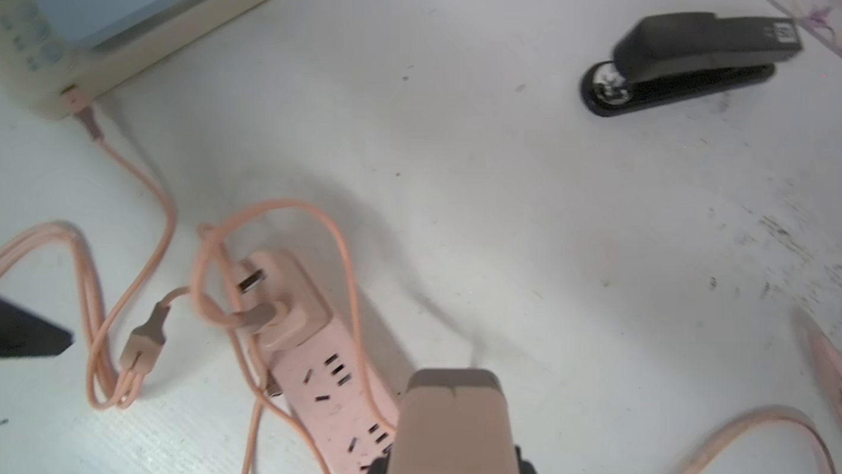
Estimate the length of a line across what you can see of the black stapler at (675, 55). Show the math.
Real size ≈ 14.7 cm
Edges: (583, 76), (797, 29)
Size in the image = sqrt((797 - 583)^2 + (76 - 29)^2) = 219 px
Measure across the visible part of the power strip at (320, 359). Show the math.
Real size ≈ 4.7 cm
Edges: (278, 389), (352, 339)
Size in the image = sqrt((352 - 278)^2 + (389 - 339)^2) = 89 px
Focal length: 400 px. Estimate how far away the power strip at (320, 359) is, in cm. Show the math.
Distance from the camera = focal length * real size / size in the image = 400 * 4.7 / 89 = 21.1 cm
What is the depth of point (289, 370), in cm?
22.0
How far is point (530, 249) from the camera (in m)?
0.272
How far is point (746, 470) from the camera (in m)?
0.265
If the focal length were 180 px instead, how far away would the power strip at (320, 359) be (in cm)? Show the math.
Distance from the camera = focal length * real size / size in the image = 180 * 4.7 / 89 = 9.5 cm
